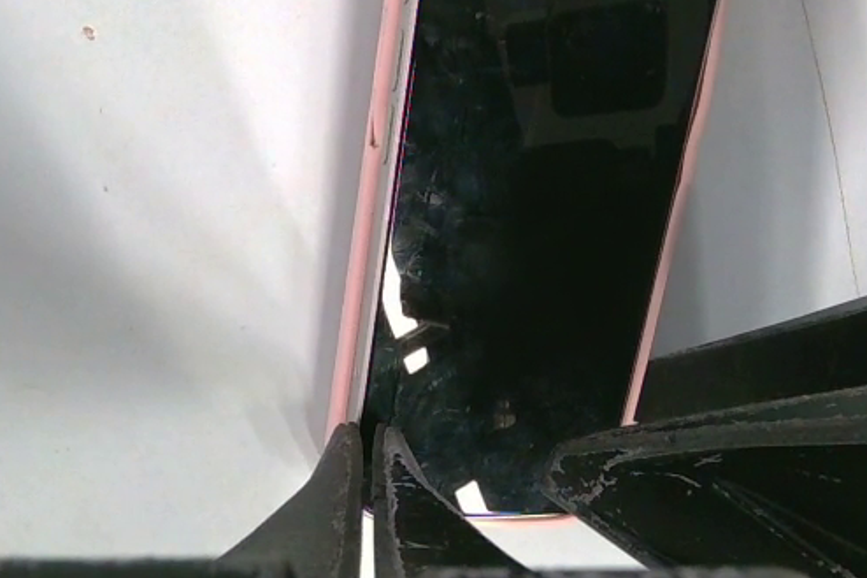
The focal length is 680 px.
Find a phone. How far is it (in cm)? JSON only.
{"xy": [520, 209], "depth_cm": 14.4}
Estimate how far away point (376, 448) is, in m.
0.13
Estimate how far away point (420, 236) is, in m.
0.14
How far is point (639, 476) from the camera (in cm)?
12.1
